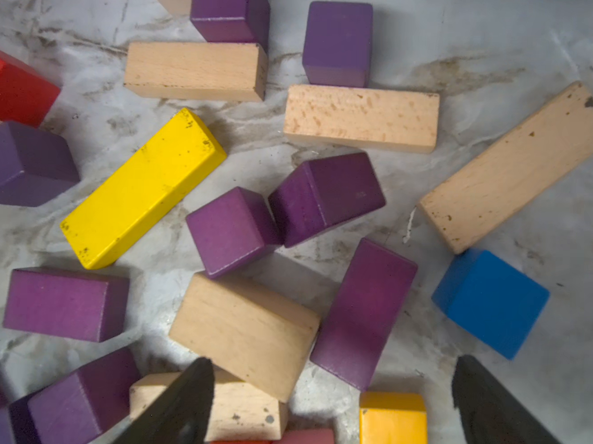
Q: What translation, sideways and vertical only, points the jaws at the matte purple wooden bar @ column 80, row 407? A rough figure will do.
A: left 11 centimeters / down 5 centimeters
Q: how much to nudge the hand left or right for the purple brick @ column 357, row 325
A rough figure will do.
A: right 1 centimeter
Q: Which horizontal and vertical shift centers the end effector on the purple cube @ column 339, row 28? A rough figure will do.
A: right 0 centimeters / up 9 centimeters
